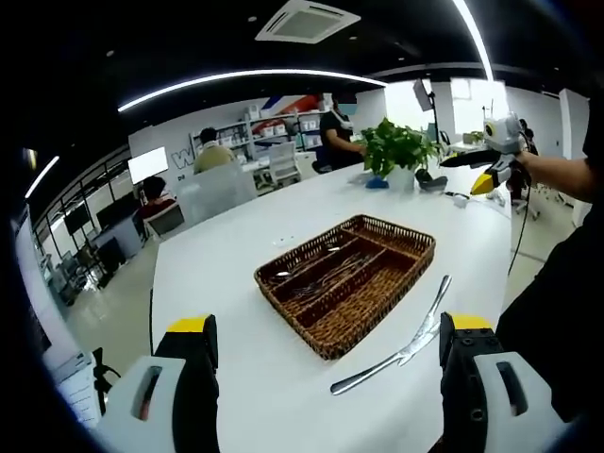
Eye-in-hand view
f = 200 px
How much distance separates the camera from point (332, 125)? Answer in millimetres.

1573 millimetres

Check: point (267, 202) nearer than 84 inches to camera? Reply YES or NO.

YES

